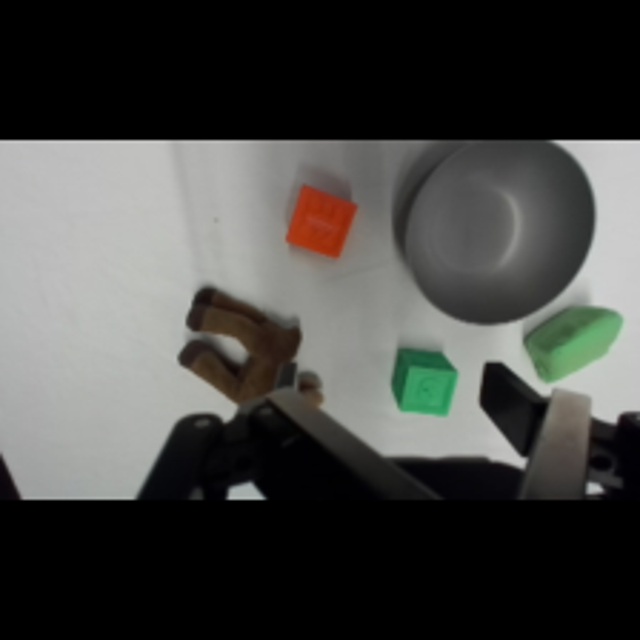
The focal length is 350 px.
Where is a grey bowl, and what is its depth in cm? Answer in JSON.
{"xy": [492, 230], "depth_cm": 37.8}
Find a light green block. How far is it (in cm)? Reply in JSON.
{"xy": [575, 341], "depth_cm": 35.9}
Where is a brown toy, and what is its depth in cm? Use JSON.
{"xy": [241, 341], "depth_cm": 36.9}
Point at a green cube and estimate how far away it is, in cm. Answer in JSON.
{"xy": [424, 381], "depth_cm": 38.3}
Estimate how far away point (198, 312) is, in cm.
36.2
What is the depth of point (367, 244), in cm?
38.7
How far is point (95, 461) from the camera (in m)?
0.476
